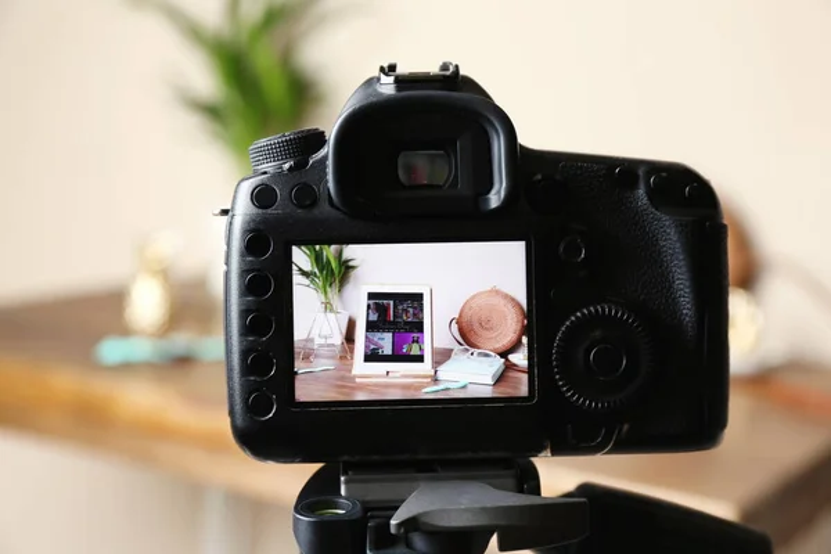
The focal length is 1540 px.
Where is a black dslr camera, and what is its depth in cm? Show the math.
Position in the image: (450, 247)
Edges: (230, 259), (725, 317)
Apparent size = sqrt((725 - 230)^2 + (317 - 259)^2) = 498 px
Physical size ≈ 14.7 cm
Distance = focal length * physical size / apparent size = 1540 * 14.7 / 498 = 45.5 cm
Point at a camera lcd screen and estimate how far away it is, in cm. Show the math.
Position in the image: (409, 322)
Edges: (295, 324), (525, 316)
Apparent size = sqrt((525 - 295)^2 + (324 - 316)^2) = 230 px
Physical size ≈ 6.8 cm
Distance = focal length * physical size / apparent size = 1540 * 6.8 / 230 = 45.5 cm
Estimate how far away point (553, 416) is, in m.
0.46
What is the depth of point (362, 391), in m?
0.45
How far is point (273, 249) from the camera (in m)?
0.45
